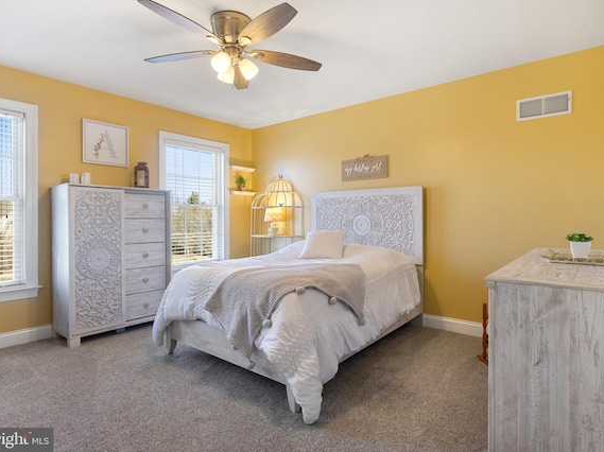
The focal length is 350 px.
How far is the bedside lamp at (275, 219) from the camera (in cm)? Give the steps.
Opposite edges: (274, 207), (274, 235)
Real size ≈ 39.2 cm
Apparent size = 235 - 207 = 28 px
Distance = focal length × real size / apparent size = 350 × 39.2 / 28 = 490.0 cm
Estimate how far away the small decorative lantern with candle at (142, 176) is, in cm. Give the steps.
Opposite edges: (141, 161), (141, 187)
Real size ≈ 29.6 cm
Apparent size = 187 - 161 = 26 px
Distance = focal length × real size / apparent size = 350 × 29.6 / 26 = 398.5 cm
